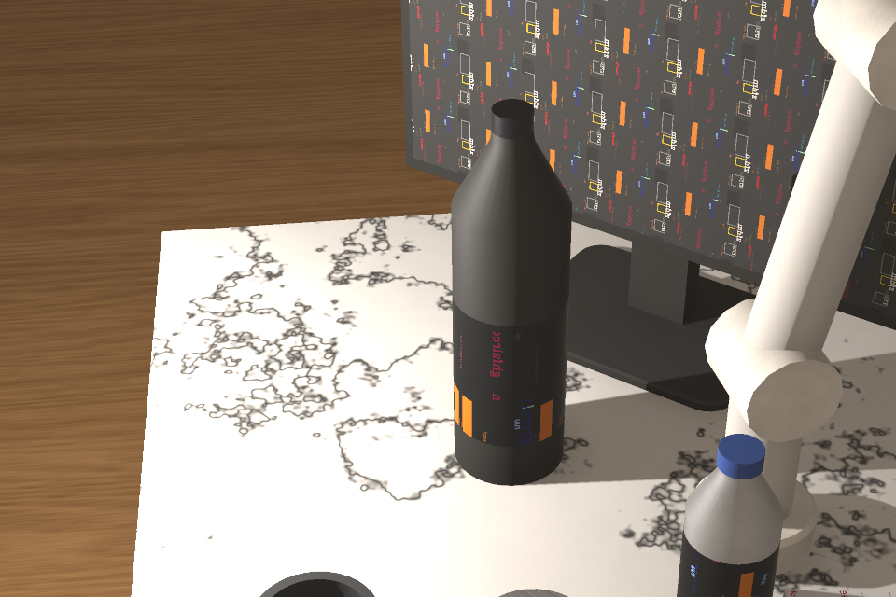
> If I'm looking through this camera, how far away is the monitor seen at (645, 156) in feet? A rough figure will do. Format: JSON
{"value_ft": 4}
> If I'm looking through this camera, how far away is the spot at pixel (733, 108) in feet? A rough figure will do. Format: JSON
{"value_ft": 4}
> From where this photo was taken, how far away is the bottle seen at (511, 306) in feet? A rough figure will do. Format: JSON
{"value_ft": 4}
> Pick the farther one: the spot at pixel (685, 195) or the spot at pixel (801, 319). Format: JSON
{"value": "spot at pixel (685, 195)"}
